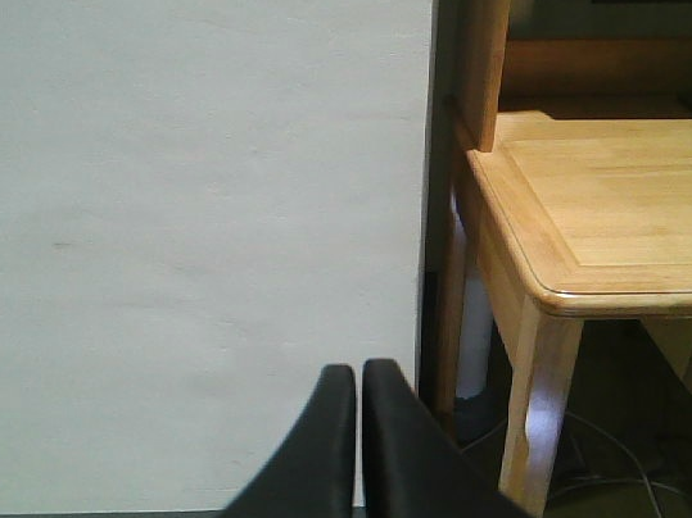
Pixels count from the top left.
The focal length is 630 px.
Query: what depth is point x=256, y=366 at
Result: about 0.925 m
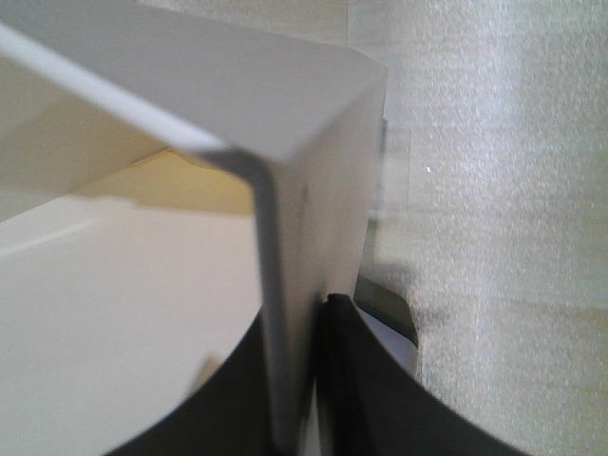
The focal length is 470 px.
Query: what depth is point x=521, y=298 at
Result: about 0.683 m
